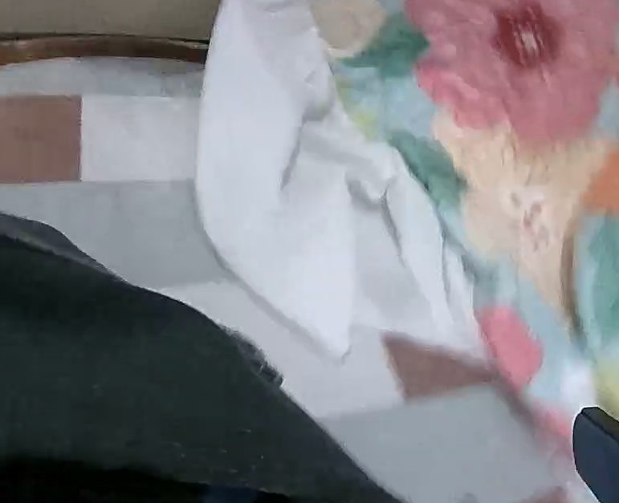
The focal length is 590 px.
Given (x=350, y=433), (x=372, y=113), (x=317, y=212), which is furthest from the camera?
(x=372, y=113)

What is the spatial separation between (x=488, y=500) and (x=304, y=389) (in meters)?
0.099

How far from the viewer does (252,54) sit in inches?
12.06

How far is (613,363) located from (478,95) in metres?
0.185

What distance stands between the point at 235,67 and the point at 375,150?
8.9 centimetres

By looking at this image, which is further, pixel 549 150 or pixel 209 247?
pixel 549 150

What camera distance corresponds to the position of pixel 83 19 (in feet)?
1.078

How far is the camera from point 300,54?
32.5cm

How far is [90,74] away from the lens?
1.116 feet

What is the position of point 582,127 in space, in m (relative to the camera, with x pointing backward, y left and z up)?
(-0.352, -0.173, 0.083)

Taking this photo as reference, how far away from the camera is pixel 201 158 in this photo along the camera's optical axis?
0.979 feet

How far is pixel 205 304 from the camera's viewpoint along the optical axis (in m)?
0.274

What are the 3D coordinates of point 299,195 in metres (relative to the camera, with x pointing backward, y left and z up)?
(-0.302, 0.005, 0.028)

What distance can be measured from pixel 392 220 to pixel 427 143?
62 millimetres

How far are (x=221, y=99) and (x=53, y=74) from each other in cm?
12.2

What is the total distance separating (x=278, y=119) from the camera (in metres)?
0.309

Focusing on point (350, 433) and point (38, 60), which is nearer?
point (350, 433)

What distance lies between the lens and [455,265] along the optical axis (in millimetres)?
310

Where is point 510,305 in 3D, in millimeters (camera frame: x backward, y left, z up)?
(-291, -101, -27)

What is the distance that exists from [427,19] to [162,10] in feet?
0.525

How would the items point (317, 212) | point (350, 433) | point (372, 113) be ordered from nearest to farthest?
point (350, 433) < point (317, 212) < point (372, 113)

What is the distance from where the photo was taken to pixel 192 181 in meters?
0.313
